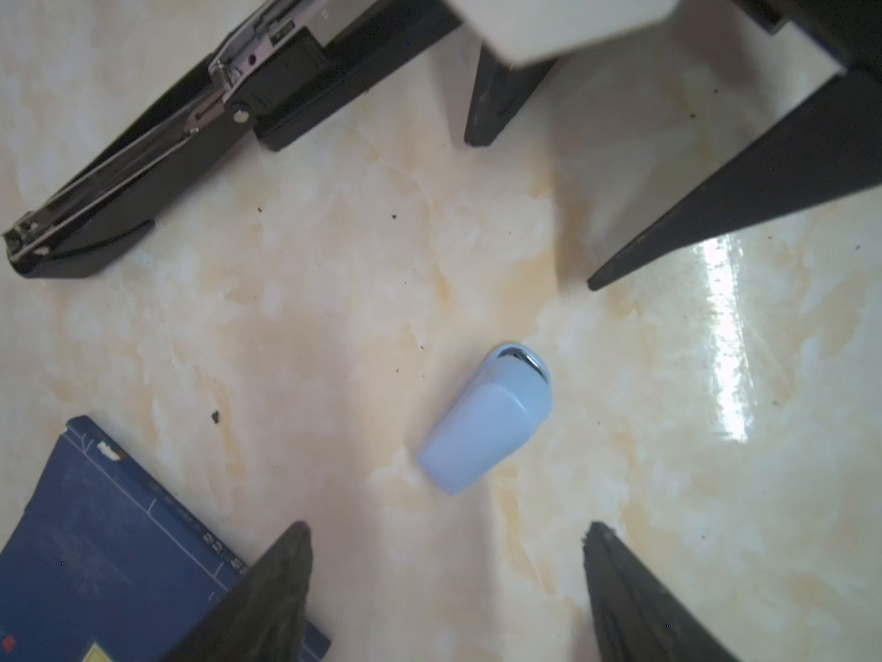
For the dark blue book at pixel <101, 546> to switch to the other side of the gripper, must it move right or left in the camera's view? Right.
Which direction, left or right as seen in the image, should the small pale blue plastic stapler at pixel <488, 427> be nudged to get it farther from the dark blue book at pixel <101, 546>? Right.
Which of the small pale blue plastic stapler at pixel <488, 427> or the dark blue book at pixel <101, 546> would a wiper moving upward from the image's bottom border reach sooner? The dark blue book.
First claim: the dark blue book at pixel <101, 546> is not nearer the camera than the small pale blue plastic stapler at pixel <488, 427>. Second claim: the small pale blue plastic stapler at pixel <488, 427> is not nearer the camera than the dark blue book at pixel <101, 546>. Which is mistaken, the first claim or the second claim? The second claim.
